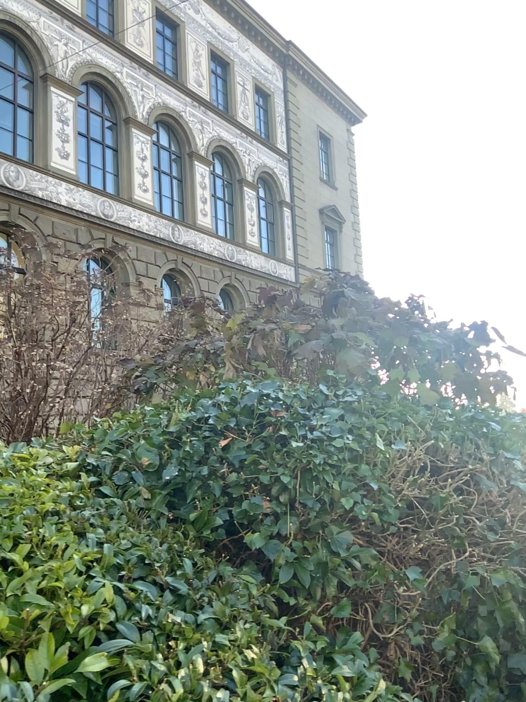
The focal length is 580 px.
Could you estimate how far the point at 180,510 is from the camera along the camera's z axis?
184 centimetres

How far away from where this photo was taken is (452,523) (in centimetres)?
206

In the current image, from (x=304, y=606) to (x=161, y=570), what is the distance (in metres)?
0.44

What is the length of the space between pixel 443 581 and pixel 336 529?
45 cm

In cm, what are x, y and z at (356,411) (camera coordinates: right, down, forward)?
(36, 26, 223)

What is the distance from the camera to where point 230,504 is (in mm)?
1878

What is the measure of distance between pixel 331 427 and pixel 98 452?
2.60 ft

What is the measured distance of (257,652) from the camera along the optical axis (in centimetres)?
134

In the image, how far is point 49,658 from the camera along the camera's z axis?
1.09 metres

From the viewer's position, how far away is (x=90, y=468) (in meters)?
1.90

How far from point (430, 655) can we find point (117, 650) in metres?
1.17

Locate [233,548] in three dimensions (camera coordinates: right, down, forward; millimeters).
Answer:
(-88, 623, 1766)

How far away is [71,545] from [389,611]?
1.08 metres

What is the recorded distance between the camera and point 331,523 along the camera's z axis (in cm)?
185

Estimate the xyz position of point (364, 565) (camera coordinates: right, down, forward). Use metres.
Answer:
(0.32, 0.69, 1.82)

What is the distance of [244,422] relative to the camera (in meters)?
2.01

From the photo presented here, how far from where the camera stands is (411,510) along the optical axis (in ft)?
6.84
